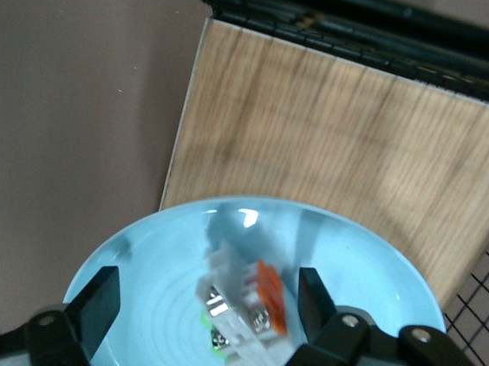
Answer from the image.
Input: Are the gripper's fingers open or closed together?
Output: Open, with a gap between them
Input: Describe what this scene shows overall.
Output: A light blue round dish sits beside a wood-grain board on a brownish-grey surface, with a small blurry item in clear, orange and metallic tones in or over the dish. Two black gripper fingers reach in from the lower edge. Black mesh or wire is visible along the top and at the right.
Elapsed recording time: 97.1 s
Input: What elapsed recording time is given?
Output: The elapsed recording time is 97.1 s.
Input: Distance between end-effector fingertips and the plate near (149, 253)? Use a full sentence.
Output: The separation between the fingertips and the plate near (149, 253) measures 3.4 cm.
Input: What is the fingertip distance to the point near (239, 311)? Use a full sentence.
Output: Distance from the claw tips to the point near (239, 311) is estimated at 2.6 cm.
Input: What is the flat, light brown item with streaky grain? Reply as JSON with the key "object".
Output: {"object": "wood-grain board"}
